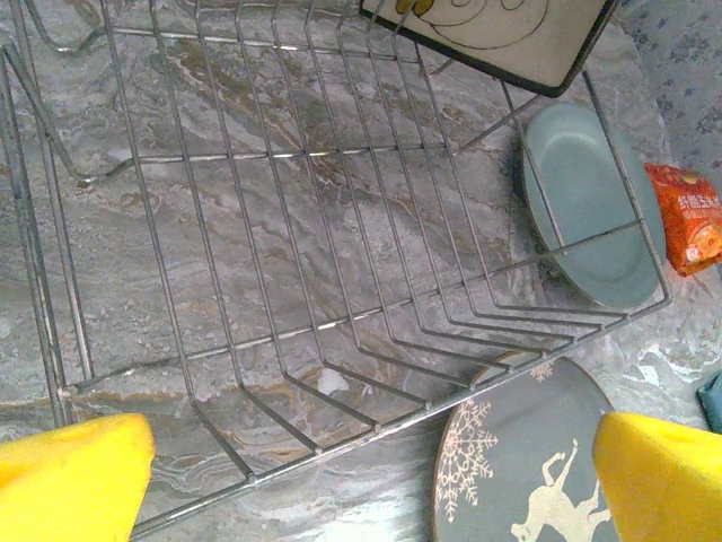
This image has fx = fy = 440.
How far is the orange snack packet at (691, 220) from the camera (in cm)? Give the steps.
True span ~ 12.4 cm
Edge pixels: (678, 169), (703, 268)
Span in the image = sqrt((703 - 678)**2 + (268 - 169)**2) = 102 px
Depth = focal length * true span / span in the image = 440 * 12.4 / 102 = 53.5 cm
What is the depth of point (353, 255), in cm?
32.0
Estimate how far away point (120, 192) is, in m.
0.255
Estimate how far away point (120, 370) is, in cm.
23.0
